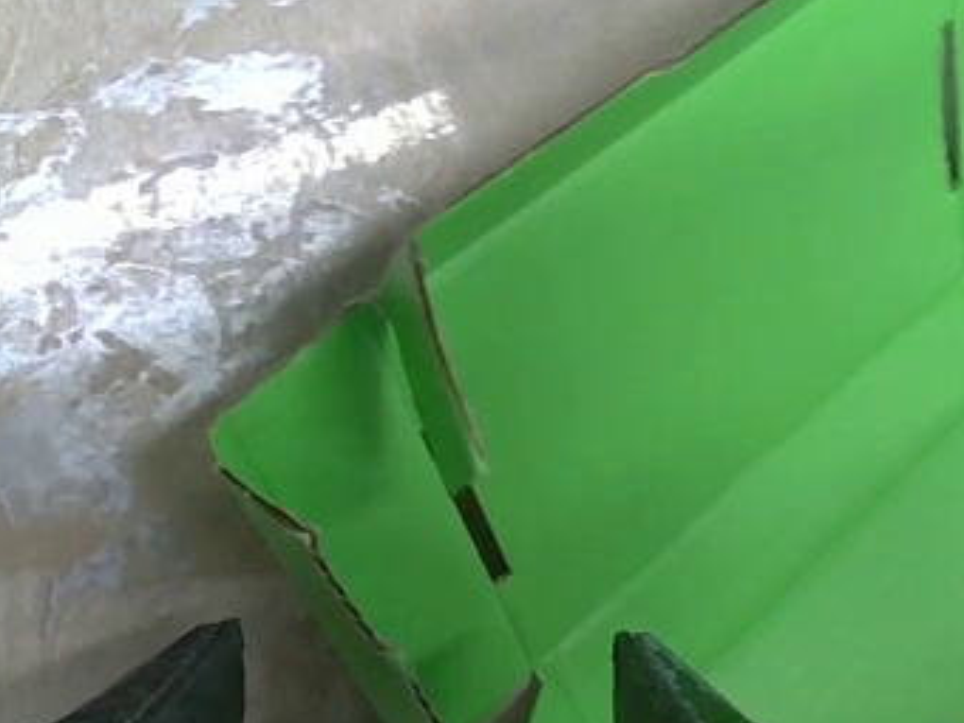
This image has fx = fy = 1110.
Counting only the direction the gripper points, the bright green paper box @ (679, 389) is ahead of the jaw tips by 5.4 cm.
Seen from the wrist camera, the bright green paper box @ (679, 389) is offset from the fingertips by 4.1 cm to the right.
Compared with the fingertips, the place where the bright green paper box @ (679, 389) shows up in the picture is higher.
